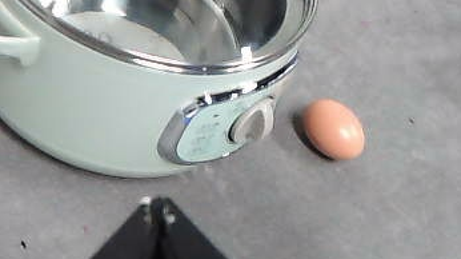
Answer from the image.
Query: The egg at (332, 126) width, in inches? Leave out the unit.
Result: 2.3
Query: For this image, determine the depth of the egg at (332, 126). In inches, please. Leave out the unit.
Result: 19.9
